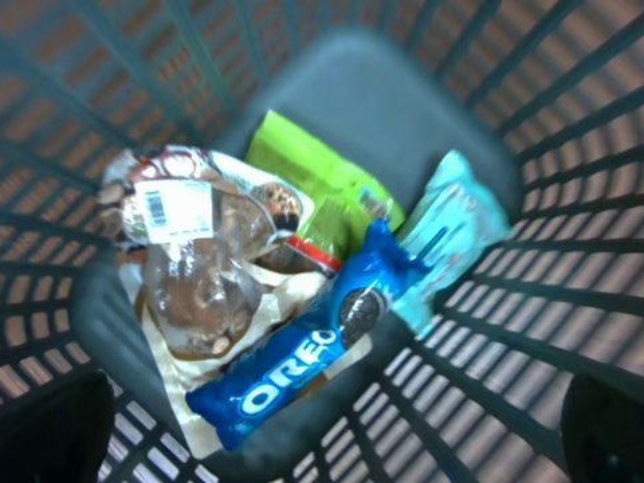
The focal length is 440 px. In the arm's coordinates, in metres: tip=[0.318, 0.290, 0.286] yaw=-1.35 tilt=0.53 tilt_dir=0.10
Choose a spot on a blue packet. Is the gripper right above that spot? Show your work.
Blue packet: at (236, 401)
Where the gripper would land: (308, 313)
Offset right in the picture ≈ -0.047 m
Offset up in the picture ≈ -0.057 m
Picture right, in the arm's axes = (cos(yaw), sin(yaw)) = (cos(-1.35), sin(-1.35)) = (0.219, -0.976)
Picture up, in the arm's axes = (-sin(yaw), cos(yaw)) = (0.976, 0.219)
Move = offset right × picture right + offset up × picture up = -0.047 × (0.219, -0.976) + (-0.057) × (0.976, 0.219) = (-0.066, 0.033) m
New position = tip + move = (0.318, 0.290) + (-0.066, 0.033) = (0.252, 0.323) m
Length of the move = √((-0.066)² + 0.033²) = 0.074 m
Lined up (within 0.02 m)? 0.074 ≥ 0.02, so no
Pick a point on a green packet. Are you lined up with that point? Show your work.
Green packet: at (290, 153)
Where the gripper would land: (308, 313)
Offset right in the picture ≈ -0.015 m
Offset up in the picture ≈ 0.122 m
Picture right, in the arm's axes = (cos(yaw), sin(yaw)) = (cos(-1.35), sin(-1.35)) = (0.219, -0.976)
Picture up, in the arm's axes = (-sin(yaw), cos(yaw)) = (0.976, 0.219)
Move = offset right × picture right + offset up × picture up = -0.015 × (0.219, -0.976) + 0.122 × (0.976, 0.219) = (0.116, 0.041) m
New position = tip + move = (0.318, 0.290) + (0.116, 0.041) = (0.434, 0.331) m
Length of the move = √(0.116² + 0.041²) = 0.123 m
Lined up (within 0.02 m)? 0.123 ≥ 0.02, so no
